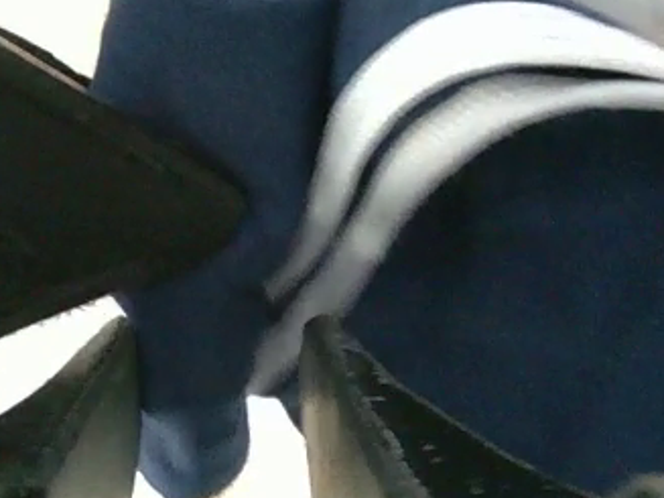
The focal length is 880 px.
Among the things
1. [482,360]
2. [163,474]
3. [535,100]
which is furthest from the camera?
[163,474]

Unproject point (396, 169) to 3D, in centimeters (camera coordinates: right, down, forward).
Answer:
(0.8, -1.0, 11.4)

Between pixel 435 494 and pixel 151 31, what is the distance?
0.070m

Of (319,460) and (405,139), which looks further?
(319,460)

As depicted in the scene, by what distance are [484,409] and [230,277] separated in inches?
1.58

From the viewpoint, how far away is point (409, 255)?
0.126m

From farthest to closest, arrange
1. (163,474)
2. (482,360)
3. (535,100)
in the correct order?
1. (163,474)
2. (482,360)
3. (535,100)

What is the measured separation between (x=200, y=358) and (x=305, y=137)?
0.037m

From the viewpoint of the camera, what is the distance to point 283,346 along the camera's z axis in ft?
0.452

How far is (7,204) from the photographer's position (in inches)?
4.40

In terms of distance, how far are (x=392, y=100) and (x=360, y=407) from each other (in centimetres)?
3.8

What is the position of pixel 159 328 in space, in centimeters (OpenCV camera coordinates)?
(-2.6, 1.2, 12.9)

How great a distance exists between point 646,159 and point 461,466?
0.153 ft

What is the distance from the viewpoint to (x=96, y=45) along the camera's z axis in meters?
0.178

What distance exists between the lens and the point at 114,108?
0.386 feet

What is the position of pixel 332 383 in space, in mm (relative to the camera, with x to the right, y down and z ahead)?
(0, 18, 118)

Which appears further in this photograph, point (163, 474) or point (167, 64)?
point (163, 474)

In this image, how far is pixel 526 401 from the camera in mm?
124

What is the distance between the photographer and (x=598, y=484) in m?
0.121

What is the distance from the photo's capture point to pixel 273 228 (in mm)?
126

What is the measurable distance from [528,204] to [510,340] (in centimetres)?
1.9

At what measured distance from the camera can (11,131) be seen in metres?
0.107

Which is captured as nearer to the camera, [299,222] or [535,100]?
[535,100]
